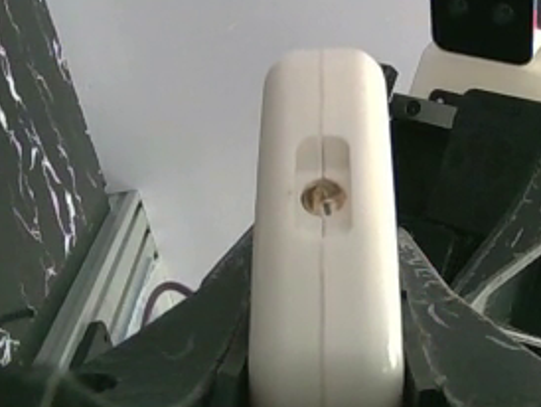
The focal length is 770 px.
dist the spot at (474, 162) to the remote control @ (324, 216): 189 millimetres.
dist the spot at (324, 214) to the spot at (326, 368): 18 millimetres.
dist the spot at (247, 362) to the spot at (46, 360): 482 millimetres.
